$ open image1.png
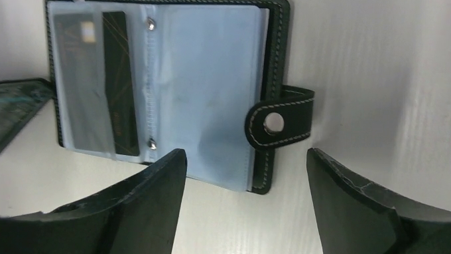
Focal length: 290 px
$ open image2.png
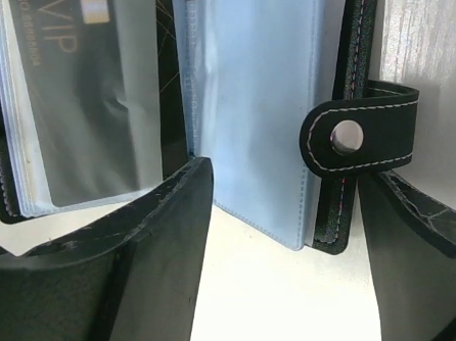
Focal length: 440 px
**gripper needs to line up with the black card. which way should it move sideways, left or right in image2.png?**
Left

